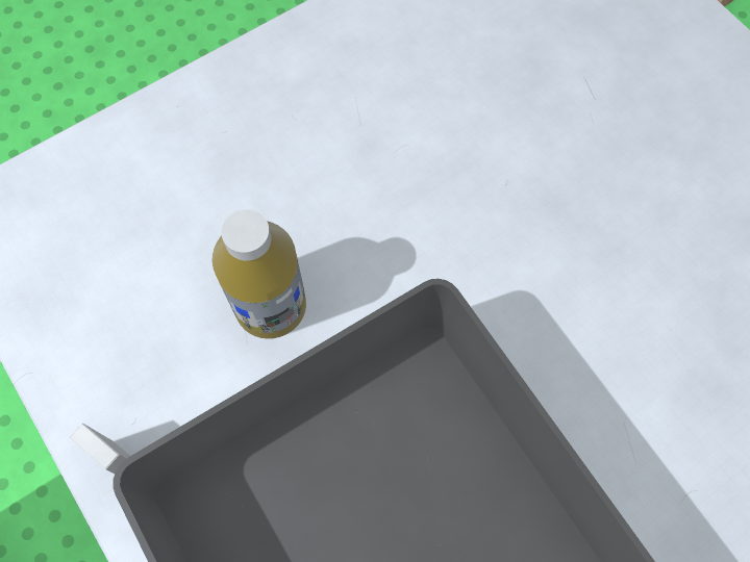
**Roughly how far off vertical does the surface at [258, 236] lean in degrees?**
89

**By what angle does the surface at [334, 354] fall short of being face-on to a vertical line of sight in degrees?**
90

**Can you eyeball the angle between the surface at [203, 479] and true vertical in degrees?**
90

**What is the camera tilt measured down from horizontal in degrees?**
68

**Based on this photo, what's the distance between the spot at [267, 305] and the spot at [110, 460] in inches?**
5.6

